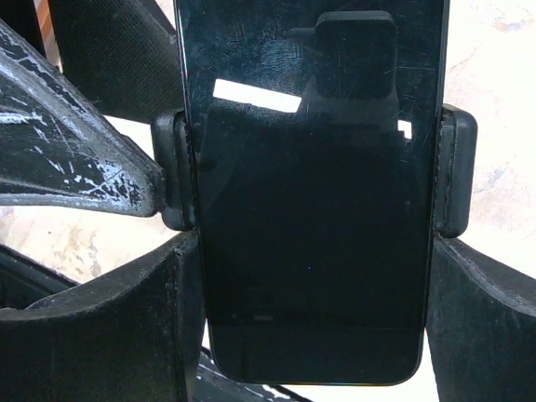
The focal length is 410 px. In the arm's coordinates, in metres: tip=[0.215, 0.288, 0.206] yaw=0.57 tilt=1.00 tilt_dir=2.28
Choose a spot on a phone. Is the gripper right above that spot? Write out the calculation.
Phone: at (314, 30)
Where the gripper would land: (315, 226)
Gap right in the picture ≈ 0.010 m
Gap up in the picture ≈ 0.052 m
Picture right, in the arm's axes = (cos(yaw), sin(yaw)) = (cos(0.57), sin(0.57)) = (0.842, 0.540)
Picture up, in the arm's axes = (-sin(yaw), cos(yaw)) = (-0.540, 0.842)
Move = gap right × picture right + gap up × picture up = 0.010 × (0.842, 0.540) + 0.052 × (-0.540, 0.842) = (-0.020, 0.049) m
Target = tip + move = (0.215, 0.288) + (-0.020, 0.049) = (0.195, 0.337) m
Distance to move = √((-0.020)² + 0.049²) = 0.053 m
Lined up (within 0.02 m)? 0.053 ≥ 0.02, so no
